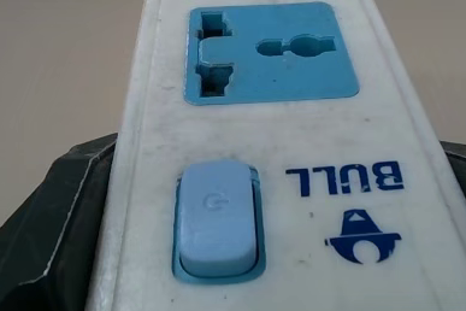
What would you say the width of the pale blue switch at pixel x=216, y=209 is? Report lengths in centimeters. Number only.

1.0

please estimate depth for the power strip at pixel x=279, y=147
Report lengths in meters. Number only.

0.074

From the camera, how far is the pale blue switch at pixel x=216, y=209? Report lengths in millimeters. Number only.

64

